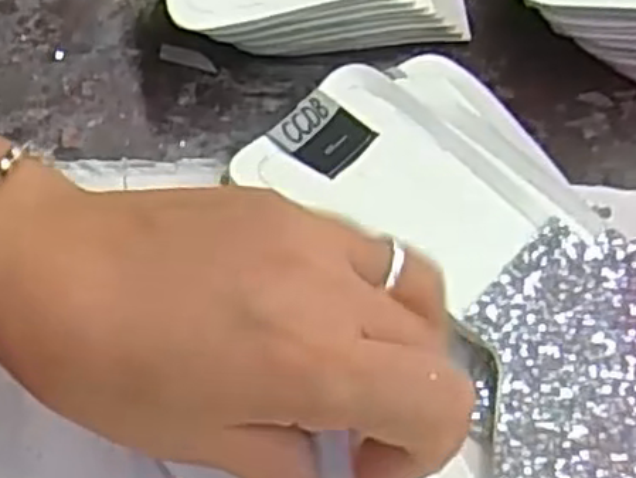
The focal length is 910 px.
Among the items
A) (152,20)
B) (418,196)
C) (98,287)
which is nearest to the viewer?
(98,287)

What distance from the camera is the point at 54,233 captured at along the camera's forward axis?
0.776 ft

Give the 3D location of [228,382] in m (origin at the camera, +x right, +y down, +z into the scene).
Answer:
(-0.022, 0.034, 0.222)

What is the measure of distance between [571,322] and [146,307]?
17.2 centimetres

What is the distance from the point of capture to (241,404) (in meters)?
0.226

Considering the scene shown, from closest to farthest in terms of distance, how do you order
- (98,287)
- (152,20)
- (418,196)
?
(98,287)
(418,196)
(152,20)

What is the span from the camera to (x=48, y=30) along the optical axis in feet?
1.343

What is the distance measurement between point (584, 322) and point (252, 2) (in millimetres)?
184

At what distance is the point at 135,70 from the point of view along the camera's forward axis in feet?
1.351

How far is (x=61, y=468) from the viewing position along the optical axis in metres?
0.288

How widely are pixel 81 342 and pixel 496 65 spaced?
0.972ft

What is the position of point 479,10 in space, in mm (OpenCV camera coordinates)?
(81, -116, 474)

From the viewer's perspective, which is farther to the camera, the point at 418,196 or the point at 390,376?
the point at 418,196

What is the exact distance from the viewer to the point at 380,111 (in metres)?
0.371

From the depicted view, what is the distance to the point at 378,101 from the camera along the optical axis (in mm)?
373

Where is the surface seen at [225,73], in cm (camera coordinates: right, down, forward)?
(-4.3, -7.7, 41.7)

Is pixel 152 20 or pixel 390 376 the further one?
pixel 152 20

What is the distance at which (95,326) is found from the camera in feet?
0.731

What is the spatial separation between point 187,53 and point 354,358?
23.3cm

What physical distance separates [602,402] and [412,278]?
0.335 ft

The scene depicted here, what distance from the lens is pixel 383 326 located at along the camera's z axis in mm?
242

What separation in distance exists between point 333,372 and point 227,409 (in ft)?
0.092
